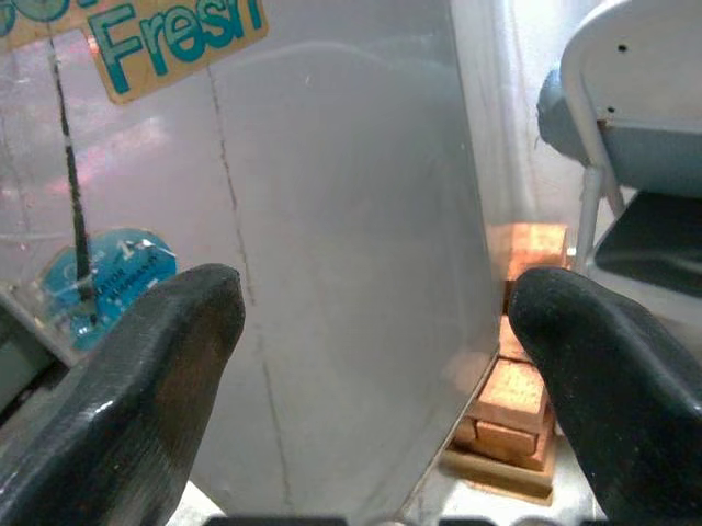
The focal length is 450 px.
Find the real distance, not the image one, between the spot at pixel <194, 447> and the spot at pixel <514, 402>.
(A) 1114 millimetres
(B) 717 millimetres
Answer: B
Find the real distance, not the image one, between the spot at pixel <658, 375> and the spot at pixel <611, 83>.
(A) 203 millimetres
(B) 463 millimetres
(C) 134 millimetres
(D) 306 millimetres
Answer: B
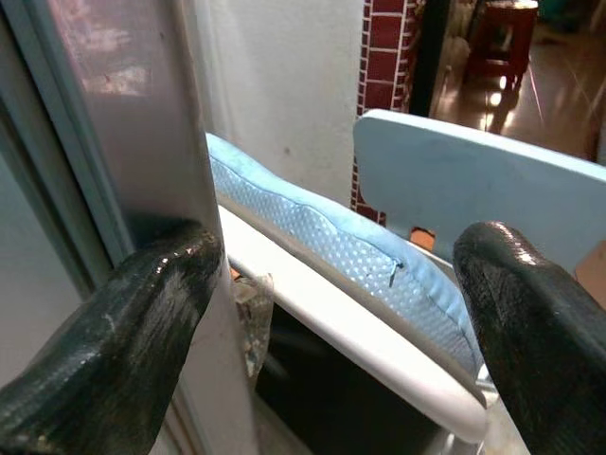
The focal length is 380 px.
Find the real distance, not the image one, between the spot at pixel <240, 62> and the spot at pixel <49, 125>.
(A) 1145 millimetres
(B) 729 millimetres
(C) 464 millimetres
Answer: B
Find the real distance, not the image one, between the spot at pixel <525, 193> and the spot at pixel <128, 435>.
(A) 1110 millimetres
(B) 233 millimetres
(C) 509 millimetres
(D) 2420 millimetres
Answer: C
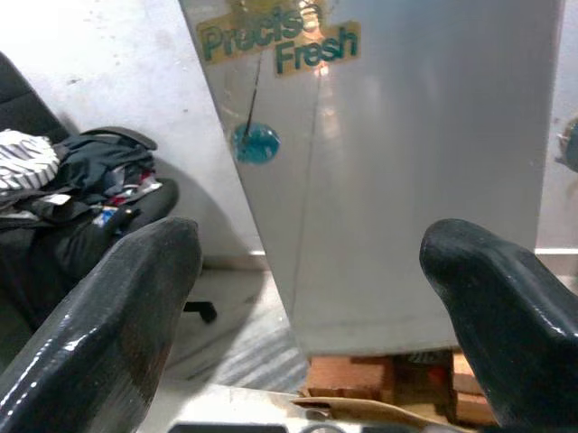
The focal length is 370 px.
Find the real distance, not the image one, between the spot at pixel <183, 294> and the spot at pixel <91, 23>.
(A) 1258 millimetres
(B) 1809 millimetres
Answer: A
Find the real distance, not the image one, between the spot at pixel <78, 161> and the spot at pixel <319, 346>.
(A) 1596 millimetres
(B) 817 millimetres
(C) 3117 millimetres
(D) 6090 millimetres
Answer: B
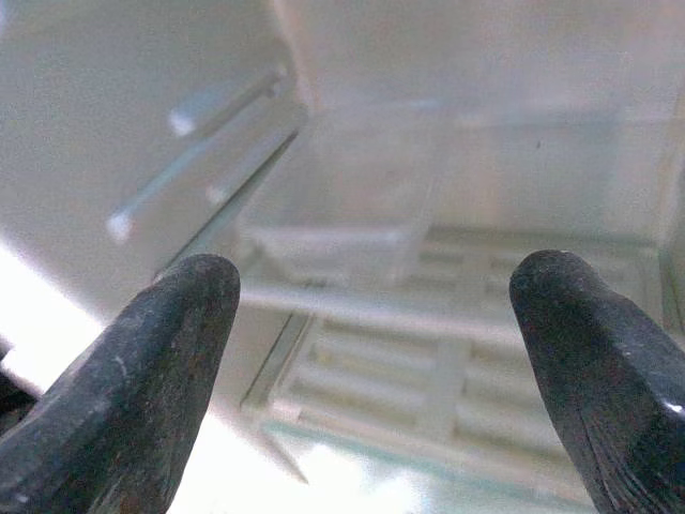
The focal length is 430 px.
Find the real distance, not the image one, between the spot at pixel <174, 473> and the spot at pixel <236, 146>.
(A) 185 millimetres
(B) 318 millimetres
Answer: B
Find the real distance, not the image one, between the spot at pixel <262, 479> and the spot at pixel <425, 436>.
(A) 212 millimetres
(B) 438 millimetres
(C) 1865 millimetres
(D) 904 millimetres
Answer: A
